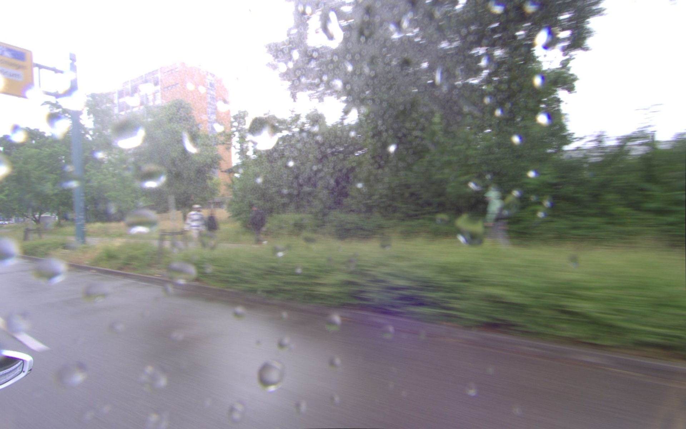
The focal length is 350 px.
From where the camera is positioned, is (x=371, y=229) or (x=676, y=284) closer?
(x=676, y=284)

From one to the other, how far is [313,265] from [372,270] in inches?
47.1

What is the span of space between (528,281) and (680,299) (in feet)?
4.31

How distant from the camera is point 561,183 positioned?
10.3 meters

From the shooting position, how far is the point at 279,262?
21.6 ft

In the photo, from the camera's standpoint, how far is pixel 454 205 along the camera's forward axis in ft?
37.7

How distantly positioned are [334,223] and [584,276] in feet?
33.7

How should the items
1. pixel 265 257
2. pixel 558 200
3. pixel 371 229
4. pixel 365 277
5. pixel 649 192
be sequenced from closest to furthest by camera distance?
pixel 365 277 → pixel 265 257 → pixel 649 192 → pixel 558 200 → pixel 371 229

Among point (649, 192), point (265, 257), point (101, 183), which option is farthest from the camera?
point (101, 183)

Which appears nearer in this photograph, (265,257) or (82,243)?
(265,257)

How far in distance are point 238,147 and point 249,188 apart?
44.8 ft

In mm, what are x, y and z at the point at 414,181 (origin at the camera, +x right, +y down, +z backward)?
(2353, -1256, -11561)

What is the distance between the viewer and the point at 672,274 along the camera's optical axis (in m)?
3.62

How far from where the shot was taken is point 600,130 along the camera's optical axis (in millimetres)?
10490

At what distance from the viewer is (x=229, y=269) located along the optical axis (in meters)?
7.36

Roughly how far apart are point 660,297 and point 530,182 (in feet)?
21.0

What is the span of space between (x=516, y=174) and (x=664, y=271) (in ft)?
22.6

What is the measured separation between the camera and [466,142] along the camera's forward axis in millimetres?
11120

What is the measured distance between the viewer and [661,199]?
826 cm

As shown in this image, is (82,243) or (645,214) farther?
(82,243)

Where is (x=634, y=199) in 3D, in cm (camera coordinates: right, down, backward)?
(741, -53, -892)

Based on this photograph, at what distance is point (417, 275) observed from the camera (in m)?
4.94

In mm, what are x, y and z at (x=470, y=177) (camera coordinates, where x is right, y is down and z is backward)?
(3780, -1233, -10430)
